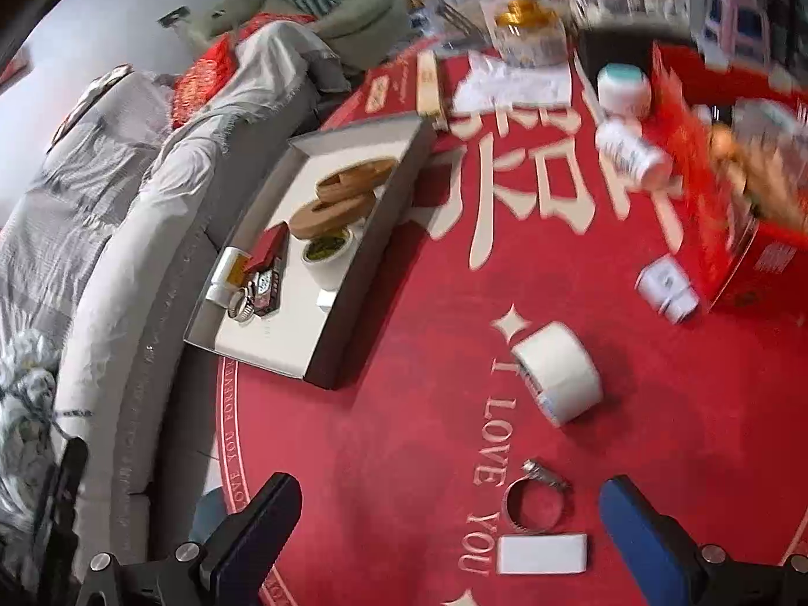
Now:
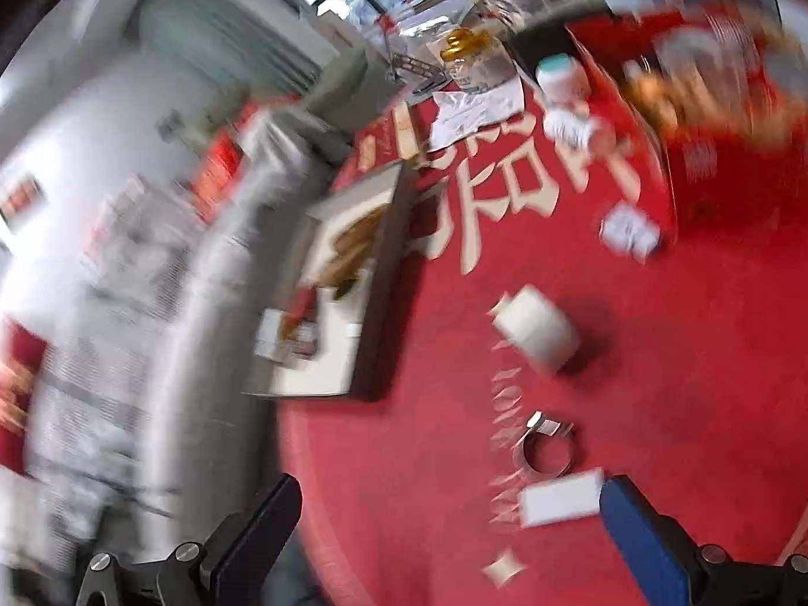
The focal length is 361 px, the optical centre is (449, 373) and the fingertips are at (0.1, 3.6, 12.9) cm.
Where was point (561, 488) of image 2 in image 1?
[543, 544]
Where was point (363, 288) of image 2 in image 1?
[347, 252]
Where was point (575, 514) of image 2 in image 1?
[554, 573]
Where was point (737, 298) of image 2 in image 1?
[751, 392]
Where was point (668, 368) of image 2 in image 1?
[676, 446]
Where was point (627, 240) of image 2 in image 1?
[665, 297]
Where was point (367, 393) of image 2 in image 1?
[332, 377]
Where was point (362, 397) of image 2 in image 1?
[326, 380]
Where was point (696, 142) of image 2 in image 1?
[783, 242]
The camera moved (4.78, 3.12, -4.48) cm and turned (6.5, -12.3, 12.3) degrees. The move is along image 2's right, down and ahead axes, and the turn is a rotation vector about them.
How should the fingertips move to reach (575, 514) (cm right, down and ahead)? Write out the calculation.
Match in image 1: (554, 573)
Lens distortion: too large to triangulate
Depth by eye ≈ 19.4 cm
Right of the camera ≈ 7.6 cm
Down from the camera ≈ 8.4 cm
From the fingertips = (right, down, depth) - fingertips = (7.6, 8.4, 19.4) - (0.1, 3.6, 12.9) = (7.5, 4.8, 6.5) cm
Would the fingertips close on that exact spot? no
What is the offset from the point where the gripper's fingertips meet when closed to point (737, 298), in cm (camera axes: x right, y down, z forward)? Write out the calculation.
Match in image 1: (751, 392)
Lens distortion: too large to triangulate
Depth by eye ≈ 18.1 cm
Right of the camera ≈ 19.3 cm
Down from the camera ≈ -5.0 cm
From the fingertips = (right, down, depth) - fingertips = (19.3, -5.0, 18.1) - (0.1, 3.6, 12.9) = (19.2, -8.6, 5.2) cm
Would the fingertips close on that exact spot? no
